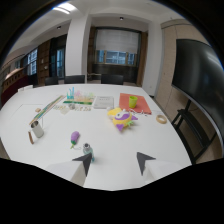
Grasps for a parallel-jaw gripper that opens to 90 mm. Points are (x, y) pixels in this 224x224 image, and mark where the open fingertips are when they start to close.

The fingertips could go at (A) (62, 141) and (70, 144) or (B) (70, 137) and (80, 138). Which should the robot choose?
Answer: B

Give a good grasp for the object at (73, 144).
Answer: [[69, 138], [78, 140]]

